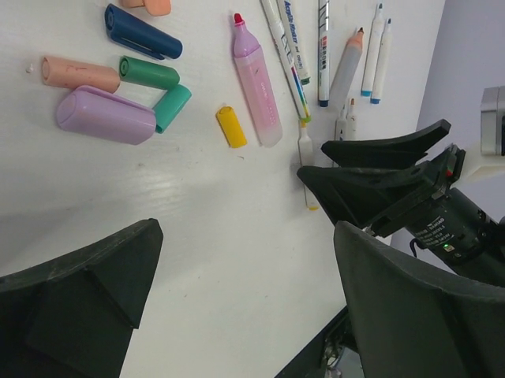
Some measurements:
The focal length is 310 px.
Scanning sideways across the image, starting from which edge, right or left, would the green cap near [136, 71] turn up later? Return JSON. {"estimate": "right"}
If the arm picks up objects in order from the left of the image to the right, which does it grab first, the yellow cap near [226, 117] or the green cap near [136, 71]? Return JSON. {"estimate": "the green cap"}
In photo terms, if a rope tied to the dark blue cap near [127, 31] is pulled rightwards, does the dark blue cap near [127, 31] move away from the centre or toward the centre? Return JSON. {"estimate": "toward the centre"}
